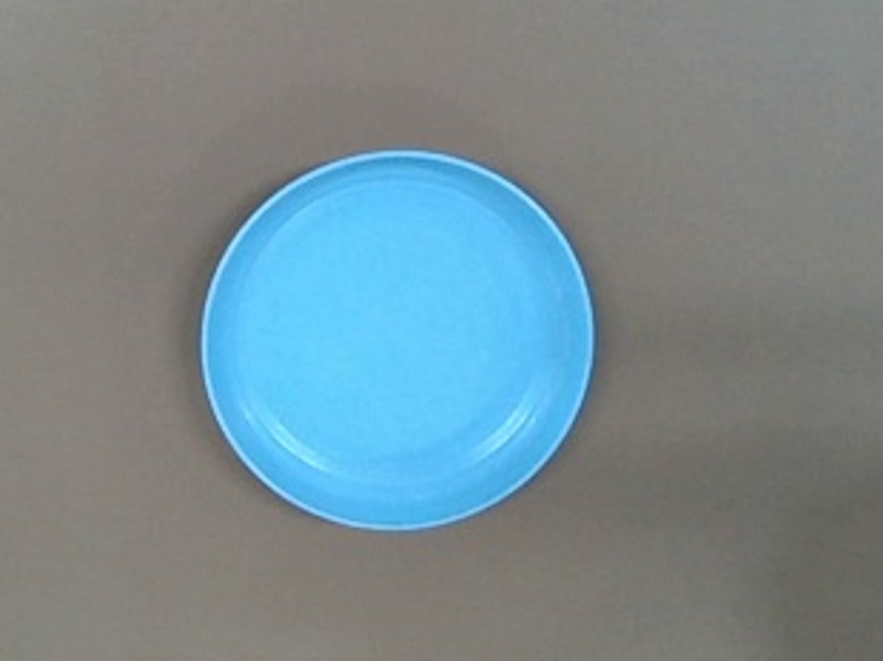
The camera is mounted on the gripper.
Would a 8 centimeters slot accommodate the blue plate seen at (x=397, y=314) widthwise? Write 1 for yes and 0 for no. 0
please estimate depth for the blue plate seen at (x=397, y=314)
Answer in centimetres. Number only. 57.8
